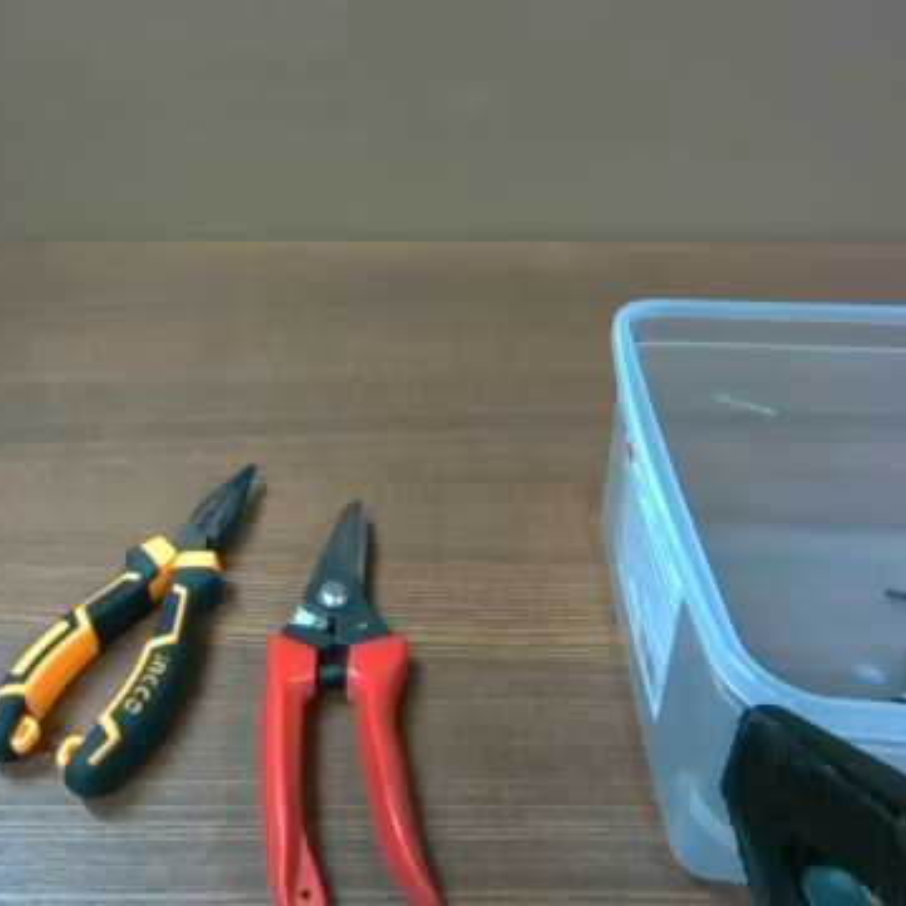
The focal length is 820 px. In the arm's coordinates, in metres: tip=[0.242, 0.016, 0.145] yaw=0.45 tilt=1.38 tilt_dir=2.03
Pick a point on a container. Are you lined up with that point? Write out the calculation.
Container: at (869, 449)
Spot straight below the gripper: below the image
Error right in the image ≈ 0.204 m
Error up in the image ≈ 0.205 m
Image right, in the arm's axes = (cos(yaw), sin(yaw)) = (cos(0.45), sin(0.45)) = (0.900, 0.435)
Image up, in the arm's axes = (-sin(yaw), cos(yaw)) = (-0.435, 0.900)
Move = error right * image right + error up * image up = 0.204 * (0.900, 0.435) + 0.205 * (-0.435, 0.900) = (0.094, 0.273) m
New position = tip + move = (0.242, 0.016) + (0.094, 0.273) = (0.336, 0.289) m
Length of the move = sqrt(0.094^2 + 0.273^2) = 0.289 m
Lined up (within 0.02 m)? 0.289 >= 0.02, so no
